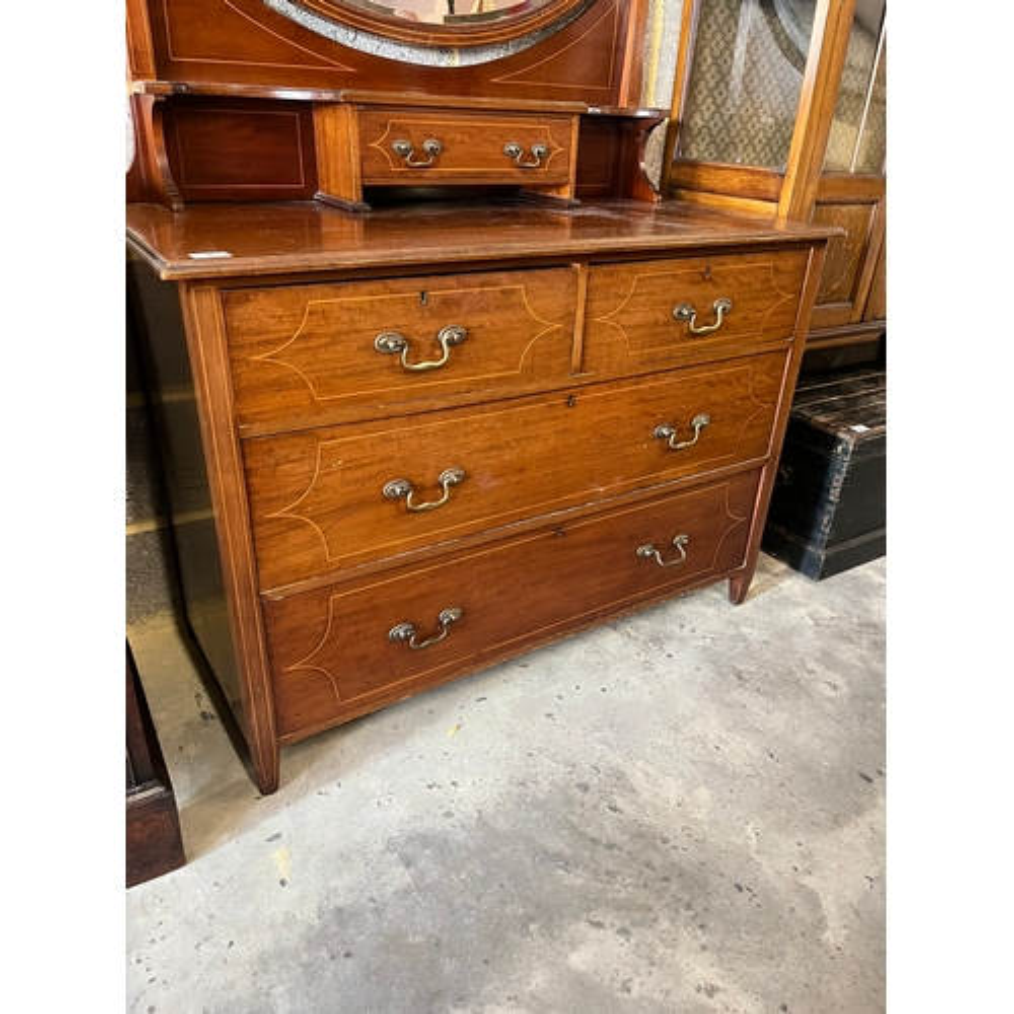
Which is bigger, really: the shelf of chest back or the brass hardware located at x=402, y=345?
The shelf of chest back
Quick one: is the mahogany chest of drawers under 2 meters wide? Return a boolean.
True
What distance separates the chest top surface from the camera? No need to be exact.
1.5 meters
what depth is the mahogany chest of drawers at
No need to be exact.
1.6 meters
Please estimate the real-world length of the chest top surface, taking its longest visible dimension. No need to be exact.
0.9 meters
